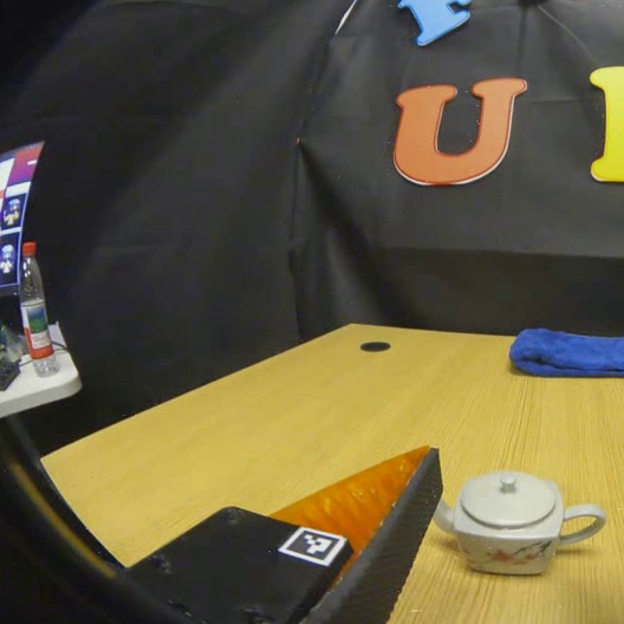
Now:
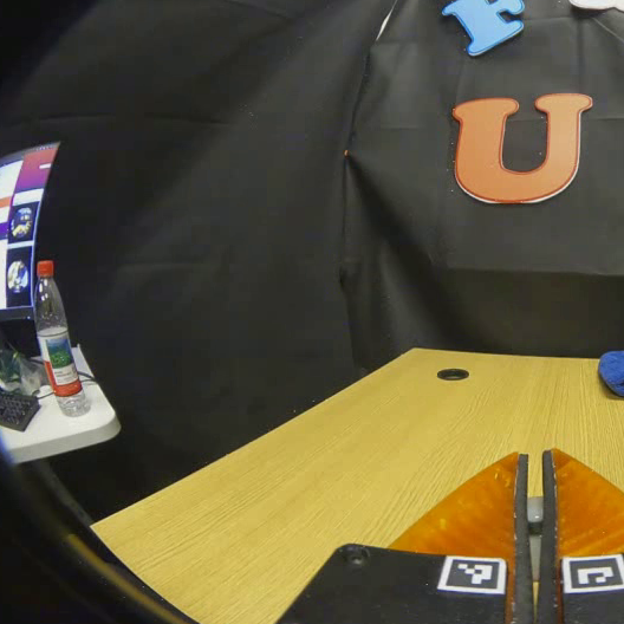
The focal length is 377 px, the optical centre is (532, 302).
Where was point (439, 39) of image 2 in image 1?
[392, 31]
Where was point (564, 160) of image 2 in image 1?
[494, 142]
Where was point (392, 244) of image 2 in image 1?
[336, 226]
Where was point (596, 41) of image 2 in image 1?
[537, 28]
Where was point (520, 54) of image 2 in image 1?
[464, 43]
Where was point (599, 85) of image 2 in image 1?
[536, 69]
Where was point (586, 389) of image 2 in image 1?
[494, 365]
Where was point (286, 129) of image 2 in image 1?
[244, 120]
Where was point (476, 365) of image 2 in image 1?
[400, 339]
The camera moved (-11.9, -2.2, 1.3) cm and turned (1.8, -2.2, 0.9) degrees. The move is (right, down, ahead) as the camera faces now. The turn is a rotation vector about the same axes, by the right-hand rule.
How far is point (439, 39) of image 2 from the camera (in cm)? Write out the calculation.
Match in image 1: (392, 31)
Lens distortion: too large to triangulate
Depth by eye: about 73.2 cm
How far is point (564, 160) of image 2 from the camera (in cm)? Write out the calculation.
Match in image 1: (494, 142)
Lens distortion: too large to triangulate
Depth by eye: about 70.5 cm
